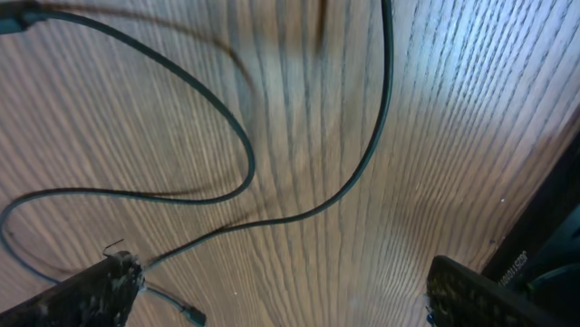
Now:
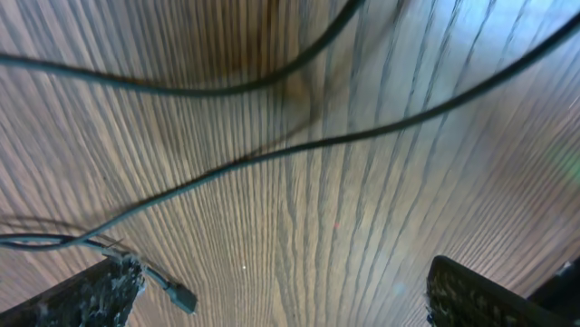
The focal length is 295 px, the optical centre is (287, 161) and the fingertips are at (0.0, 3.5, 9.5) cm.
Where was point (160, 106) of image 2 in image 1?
[168, 206]
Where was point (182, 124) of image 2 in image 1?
[181, 213]
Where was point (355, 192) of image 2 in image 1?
[298, 242]
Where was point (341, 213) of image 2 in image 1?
[293, 254]
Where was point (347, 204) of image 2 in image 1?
[295, 249]
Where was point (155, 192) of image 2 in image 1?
[169, 249]
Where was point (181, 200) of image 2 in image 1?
[186, 254]
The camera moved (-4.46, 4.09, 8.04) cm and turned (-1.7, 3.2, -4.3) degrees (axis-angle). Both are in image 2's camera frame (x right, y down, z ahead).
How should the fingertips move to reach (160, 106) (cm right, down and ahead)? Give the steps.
Match in image 1: (168, 206)
Lens distortion: small
Without the rotation = (168, 206) rotated by (1.7, -3.2, 4.3) degrees = (146, 188)
Disparity in y = 188 − 106 = 82 px
Pixels from centre = 188 − 161 = 27 px
Depth = (focal length × move down − pixels from centre × move ahead) ÷ disparity = (295 × 4.09 − 27 × 8.04) ÷ 82 = (1206.55 − 217.08) ÷ 82 = 989.47 ÷ 82 = 12.1 cm
Right of the camera = (x − centre x) × depth ÷ focal length = (160 − 287) × 12.1 ÷ 295 = -5.2 cm
Down from the camera = (y − centre y) × depth ÷ focal length = (106 − 161) × 12.1 ÷ 295 = -2.3 cm
From the fingertips = (right, down, depth) − fingertips = (-5.2, -2.3, 12.1) − (0.0, 3.5, 9.5) = (-5.2, -5.8, 2.6) cm
Between the fingers? no
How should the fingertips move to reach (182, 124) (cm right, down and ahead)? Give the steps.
Match in image 1: (181, 213)
Lens distortion: small
Without the rotation = (181, 213) rotated by (1.7, -3.2, 4.3) degrees = (159, 196)
Disparity in y = 196 − 124 = 72 px
Pixels from centre = 196 − 161 = 35 px
Depth = (focal length × move down − pixels from centre × move ahead) ÷ disparity = (295 × 4.09 − 35 × 8.04) ÷ 72 = (1206.55 − 281.4) ÷ 72 = 925.15 ÷ 72 = 12.8 cm
Right of the camera = (x − centre x) × depth ÷ focal length = (182 − 287) × 12.8 ÷ 295 = -4.6 cm
Down from the camera = (y − centre y) × depth ÷ focal length = (124 − 161) × 12.8 ÷ 295 = -1.6 cm
From the fingertips = (right, down, depth) − fingertips = (-4.6, -1.6, 12.8) − (0.0, 3.5, 9.5) = (-4.6, -5.1, 3.3) cm
Between the fingers? no
